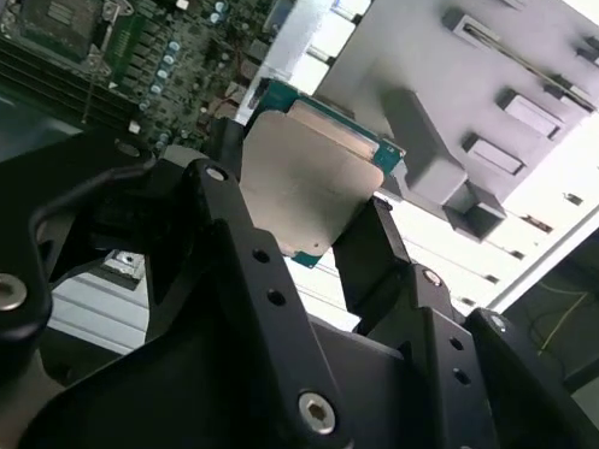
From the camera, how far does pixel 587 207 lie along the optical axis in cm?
49.6

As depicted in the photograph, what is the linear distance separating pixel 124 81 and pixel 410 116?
240mm

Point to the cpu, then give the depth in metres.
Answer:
(311, 188), 0.143 metres

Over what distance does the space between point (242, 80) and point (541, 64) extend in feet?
0.822

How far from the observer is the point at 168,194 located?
0.103 metres

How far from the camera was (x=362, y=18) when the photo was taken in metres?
0.385

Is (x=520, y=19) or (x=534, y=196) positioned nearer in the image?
(x=520, y=19)

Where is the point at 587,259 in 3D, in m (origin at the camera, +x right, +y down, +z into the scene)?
(0.906, 0.108, 1.561)

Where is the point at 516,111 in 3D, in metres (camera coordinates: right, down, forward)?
(0.187, -0.098, 0.418)

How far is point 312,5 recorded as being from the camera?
8.83 inches

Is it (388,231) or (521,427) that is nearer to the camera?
(521,427)

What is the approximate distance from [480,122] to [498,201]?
0.083 m

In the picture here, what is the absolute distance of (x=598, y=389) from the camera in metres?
1.910

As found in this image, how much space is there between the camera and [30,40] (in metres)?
0.370

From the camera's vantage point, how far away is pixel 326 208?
147mm

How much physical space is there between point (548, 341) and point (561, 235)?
1509 mm

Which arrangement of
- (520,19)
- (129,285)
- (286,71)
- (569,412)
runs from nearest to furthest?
(569,412) → (286,71) → (129,285) → (520,19)

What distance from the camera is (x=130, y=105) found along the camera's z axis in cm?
40.5
